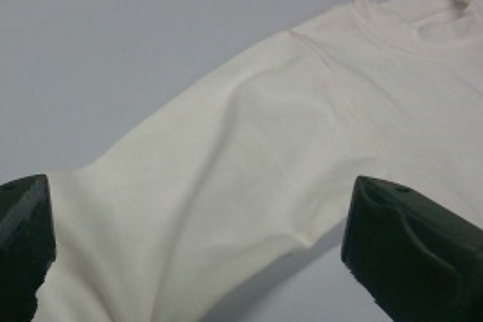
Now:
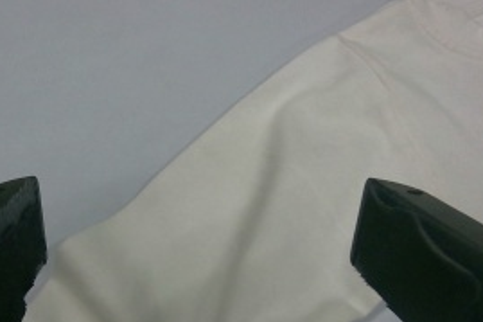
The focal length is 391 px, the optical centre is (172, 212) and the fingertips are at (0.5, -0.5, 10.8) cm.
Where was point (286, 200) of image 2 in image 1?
[239, 154]
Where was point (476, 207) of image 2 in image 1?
[412, 164]
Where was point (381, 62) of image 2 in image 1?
[328, 52]
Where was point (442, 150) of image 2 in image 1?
[381, 120]
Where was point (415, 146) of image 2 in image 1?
[357, 117]
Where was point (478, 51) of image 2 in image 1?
[413, 47]
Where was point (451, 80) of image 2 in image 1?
[389, 67]
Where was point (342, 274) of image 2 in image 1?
[287, 214]
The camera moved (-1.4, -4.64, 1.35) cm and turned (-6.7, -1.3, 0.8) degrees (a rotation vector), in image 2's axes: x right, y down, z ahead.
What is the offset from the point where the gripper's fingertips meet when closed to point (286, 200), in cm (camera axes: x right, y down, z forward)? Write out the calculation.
Match in image 1: (239, 154)
Lens distortion: small
Corrected for the turn = (239, 154) rotated by (6.7, 1.3, -0.8) degrees = (249, 105)
Disparity in y = 105 − 200 = -95 px
Pixels from centre = 105 − 212 = -107 px
Depth = (focal length × move down − pixels from centre × move ahead) / disparity = (391 × (-4.64) − (-107) × 1.35) / (-95) = (-1814.24 − (-144.45)) / (-95) = -1669.79 / (-95) = 17.6 cm
Right of the camera = (x − centre x) × depth / focal length = (286 − 172) × 17.6 / 391 = 5.1 cm
Down from the camera = (y − centre y) × depth / focal length = (200 − 212) × 17.6 / 391 = -0.5 cm
Offset = (right, down, depth) − fingertips = (5.1, -0.5, 17.6) − (0.5, -0.5, 10.8) = (4.6, 0.0, 6.8) cm
Is that point where the fingertips would close? no
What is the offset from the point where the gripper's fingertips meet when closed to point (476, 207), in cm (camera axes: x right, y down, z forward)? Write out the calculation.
Match in image 1: (412, 164)
Lens distortion: small
Corrected for the turn = (412, 164) rotated by (6.7, 1.3, -0.8) degrees = (429, 112)
Disparity in y = 112 − 207 = -95 px
Pixels from centre = 112 − 212 = -100 px
Depth = (focal length × move down − pixels from centre × move ahead) / disparity = (391 × (-4.64) − (-100) × 1.35) / (-95) = (-1814.24 − (-135)) / (-95) = -1679.24 / (-95) = 17.7 cm
Right of the camera = (x − centre x) × depth / focal length = (476 − 172) × 17.7 / 391 = 13.8 cm
Down from the camera = (y − centre y) × depth / focal length = (207 − 212) × 17.7 / 391 = -0.2 cm
Offset = (right, down, depth) − fingertips = (13.8, -0.2, 17.7) − (0.5, -0.5, 10.8) = (13.3, 0.3, 6.9) cm
Is that point where the fingertips would close? no
